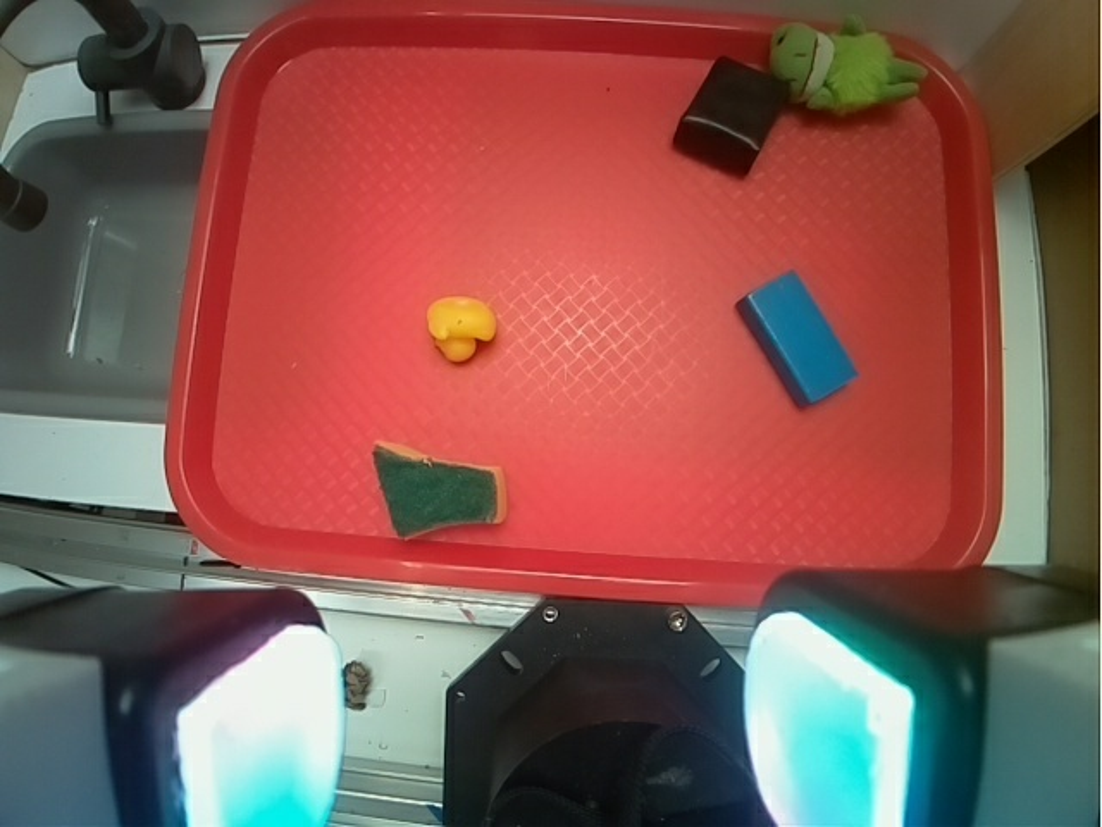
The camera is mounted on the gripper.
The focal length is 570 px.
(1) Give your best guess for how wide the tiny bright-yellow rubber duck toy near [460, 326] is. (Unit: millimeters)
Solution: Roughly 30 millimeters
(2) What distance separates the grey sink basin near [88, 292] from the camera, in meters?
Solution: Roughly 0.292 meters
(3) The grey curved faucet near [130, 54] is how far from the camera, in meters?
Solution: Roughly 0.261 meters
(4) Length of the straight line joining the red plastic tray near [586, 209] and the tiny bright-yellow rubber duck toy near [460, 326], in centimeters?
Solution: Roughly 9.2 centimeters
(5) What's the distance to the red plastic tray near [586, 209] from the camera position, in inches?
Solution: Roughly 11.2 inches
